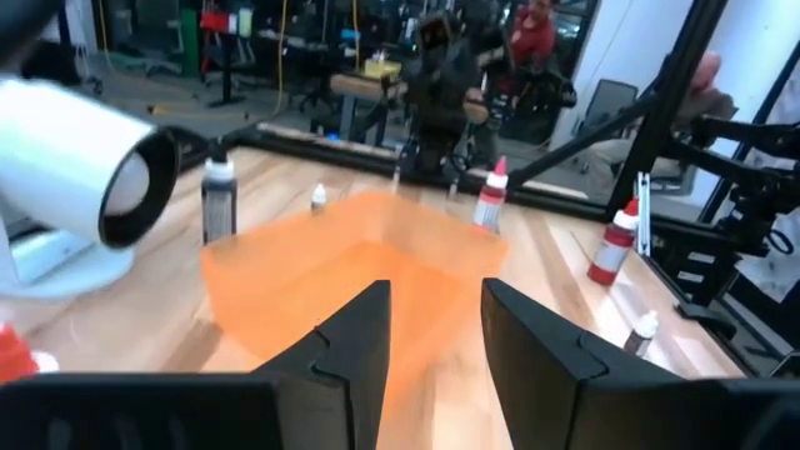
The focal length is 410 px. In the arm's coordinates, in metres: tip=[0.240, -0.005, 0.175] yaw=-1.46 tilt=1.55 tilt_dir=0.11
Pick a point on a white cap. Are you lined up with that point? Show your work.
White cap: at (645, 329)
Where the gripper would land if lowered vertically: below the image
Error right in the image ≈ 0.264 m
Error up in the image ≈ 0.246 m
Image right, in the arm's axes = (cos(yaw), sin(yaw)) = (cos(-1.46), sin(-1.46)) = (0.111, -0.994)
Image up, in the arm's axes = (-sin(yaw), cos(yaw)) = (0.994, 0.111)
Move = error right × image right + error up × image up = 0.264 × (0.111, -0.994) + 0.246 × (0.994, 0.111) = (0.274, -0.235) m
New position = tip + move = (0.240, -0.005) + (0.274, -0.235) = (0.514, -0.240) m
Distance to move = √(0.274² + (-0.235)²) = 0.361 m
Lined up (within 0.02 m)? 0.361 ≥ 0.02, so no
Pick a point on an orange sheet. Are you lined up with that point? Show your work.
Orange sheet: at (290, 269)
Where the gripper would land if lowered vertically: below the image
Error right in the image ≈ -0.099 m
Error up in the image ≈ 0.281 m
Image right, in the arm's axes = (cos(yaw), sin(yaw)) = (cos(-1.46), sin(-1.46)) = (0.111, -0.994)
Image up, in the arm's axes = (-sin(yaw), cos(yaw)) = (0.994, 0.111)
Move = error right × image right + error up × image up = -0.099 × (0.111, -0.994) + 0.281 × (0.994, 0.111) = (0.268, 0.130) m
New position = tip + move = (0.240, -0.005) + (0.268, 0.130) = (0.508, 0.125) m
Distance to move = √(0.268² + 0.130²) = 0.298 m
Lined up (within 0.02 m)? 0.298 ≥ 0.02, so no
